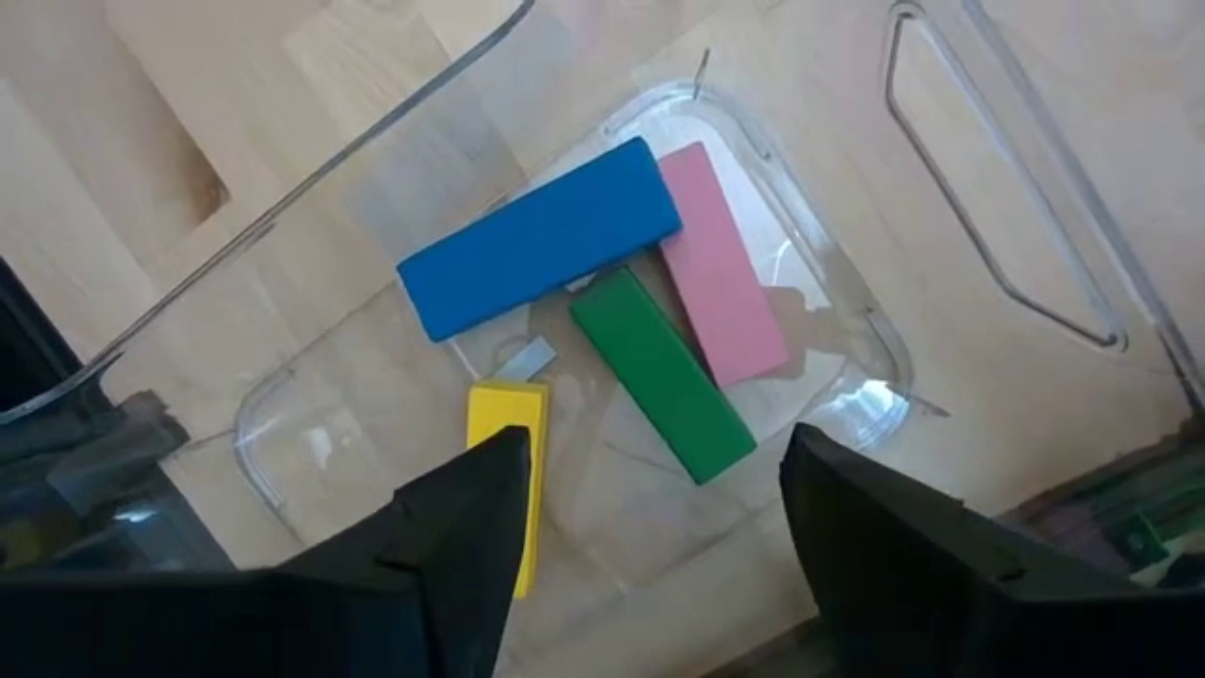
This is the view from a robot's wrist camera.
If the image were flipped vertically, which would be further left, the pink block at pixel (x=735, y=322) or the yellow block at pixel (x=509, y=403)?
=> the yellow block
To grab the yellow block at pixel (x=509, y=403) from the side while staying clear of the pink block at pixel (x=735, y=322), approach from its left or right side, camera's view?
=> left
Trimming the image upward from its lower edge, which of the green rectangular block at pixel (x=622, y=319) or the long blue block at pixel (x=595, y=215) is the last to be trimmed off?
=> the long blue block
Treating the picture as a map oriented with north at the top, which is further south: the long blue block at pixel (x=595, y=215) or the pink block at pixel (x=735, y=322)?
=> the pink block
